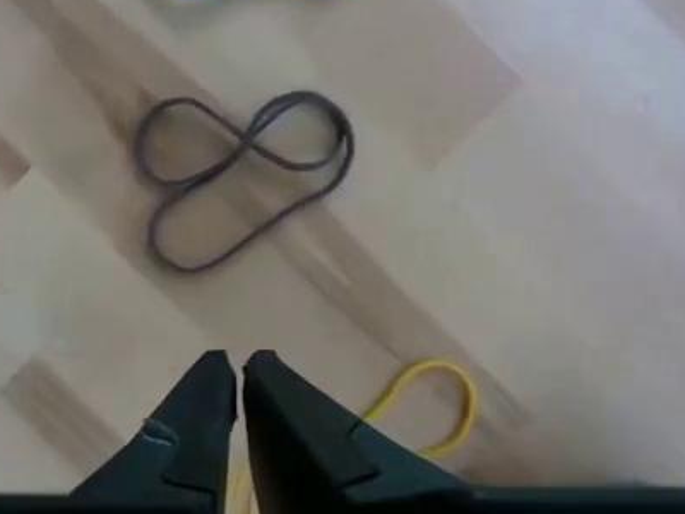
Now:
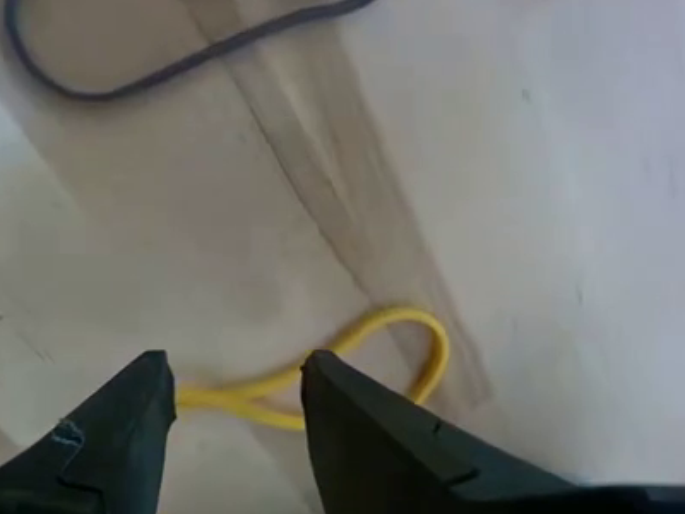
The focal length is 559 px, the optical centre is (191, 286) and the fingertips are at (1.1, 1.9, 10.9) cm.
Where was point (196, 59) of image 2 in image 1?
[249, 237]
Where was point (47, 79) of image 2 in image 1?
[173, 264]
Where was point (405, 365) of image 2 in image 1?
[446, 405]
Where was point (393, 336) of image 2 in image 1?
[427, 383]
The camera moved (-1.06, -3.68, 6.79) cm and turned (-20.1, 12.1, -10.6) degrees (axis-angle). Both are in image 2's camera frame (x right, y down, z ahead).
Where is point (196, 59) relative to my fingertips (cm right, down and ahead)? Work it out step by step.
Same point in image 1: (249, 237)
Lens distortion: small
Corrected for the turn = (249, 237) rotated by (20.1, -12.1, 10.6) degrees = (158, 26)
Parallax in x = 158 − 196 = -38 px
Pixels from centre = 158 − 191 = -33 px
Depth = (focal length × move right − pixels from centre × move ahead) ÷ parallax = (559 × (-1.06) − (-33) × 6.79) ÷ (-38) = (-592.54 − (-224.07)) ÷ (-38) = -368.47 ÷ (-38) = 9.7 cm
Right of the camera = (x − centre x) × depth ÷ focal length = (196 − 191) × 9.7 ÷ 559 = 0.1 cm
Down from the camera = (y − centre y) × depth ÷ focal length = (59 − 286) × 9.7 ÷ 559 = -3.9 cm
Offset = (right, down, depth) − fingertips = (0.1, -3.9, 9.7) − (1.1, 1.9, 10.9) = (-1.0, -5.8, -1.2) cm
If I closed now, would that point be between the fingertips? no
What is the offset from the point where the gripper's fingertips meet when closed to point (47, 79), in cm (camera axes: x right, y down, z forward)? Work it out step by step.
Same point in image 1: (173, 264)
Lens distortion: small
Corrected for the turn = (173, 264) rotated by (20.1, -12.1, 10.6) degrees = (70, 37)
Parallax in y = 37 − 79 = -42 px
Pixels from centre = 37 − 286 = -249 px
Depth = (focal length × move down − pixels from centre × move ahead) ÷ parallax = (559 × (-3.68) − (-249) × 6.79) ÷ (-42) = (-2057.12 − (-1690.71)) ÷ (-42) = -366.41 ÷ (-42) = 8.7 cm
Right of the camera = (x − centre x) × depth ÷ focal length = (47 − 191) × 8.7 ÷ 559 = -2.2 cm
Down from the camera = (y − centre y) × depth ÷ focal length = (79 − 286) × 8.7 ÷ 559 = -3.2 cm
Offset = (right, down, depth) − fingertips = (-2.2, -3.2, 8.7) − (1.1, 1.9, 10.9) = (-3.3, -5.1, -2.2) cm
If I closed now, would that point be between the fingertips? no
